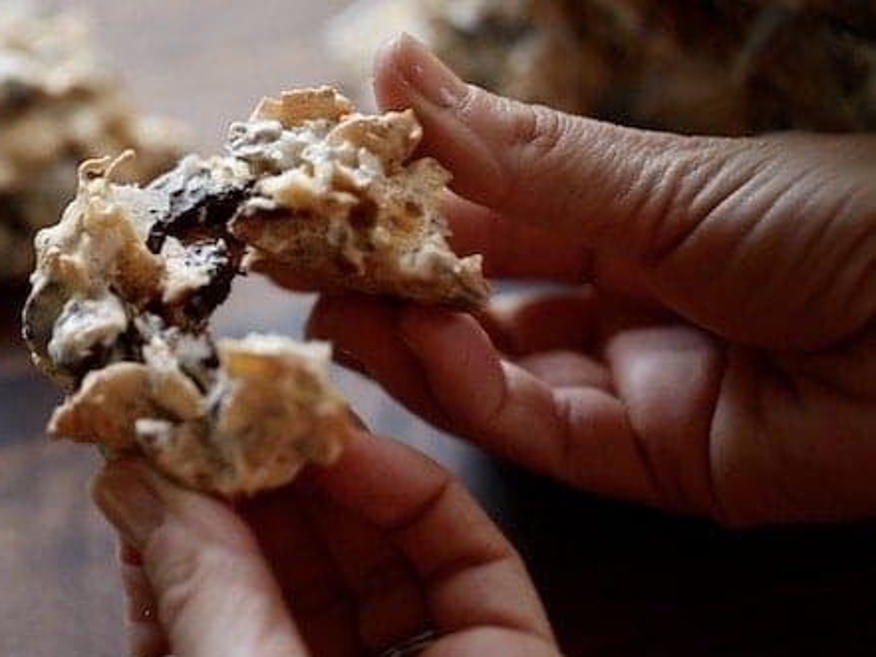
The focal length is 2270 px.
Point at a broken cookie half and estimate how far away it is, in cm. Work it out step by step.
Position in the image: (191, 262)
Edge pixels: (52, 425), (418, 139)
Size in pixels = sqrt((418 - 52)^2 + (425 - 139)^2) = 464 px
Actual size ≈ 7.5 cm
Distance from the camera = focal length * actual size / size in pixels = 2270 * 7.5 / 464 = 36.7 cm
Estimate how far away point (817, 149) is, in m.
0.411
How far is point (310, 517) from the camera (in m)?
0.423
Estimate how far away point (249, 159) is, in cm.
37.8
